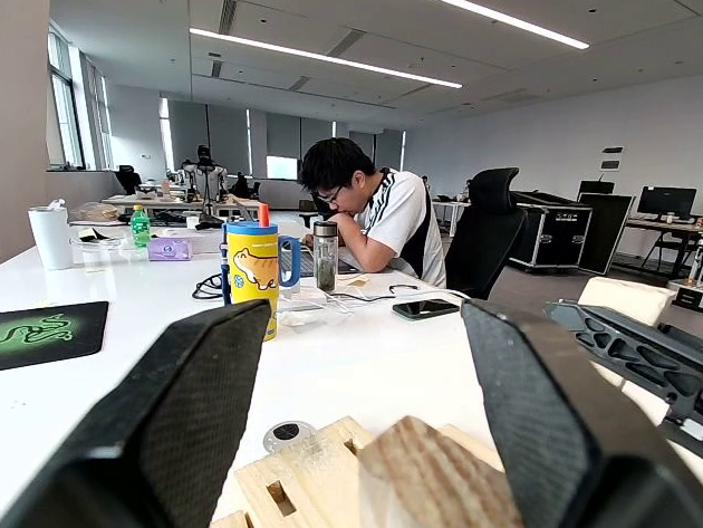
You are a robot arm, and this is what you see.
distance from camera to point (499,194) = 114.8 centimetres.
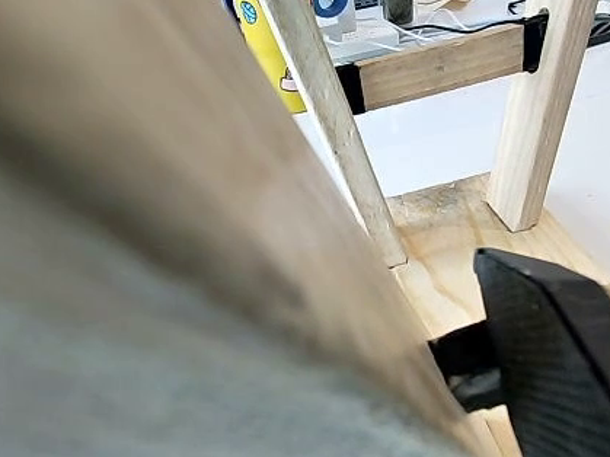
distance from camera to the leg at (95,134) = 3.9 centimetres.
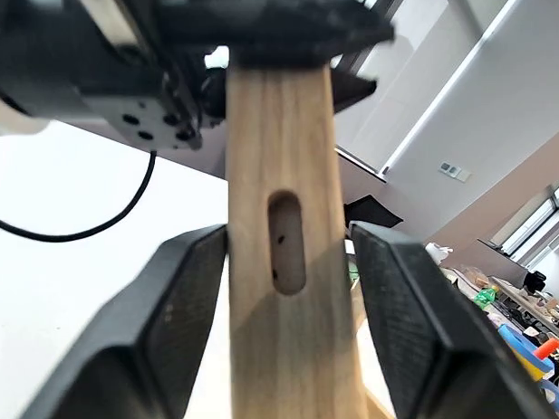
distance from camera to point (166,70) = 11.8 centimetres.
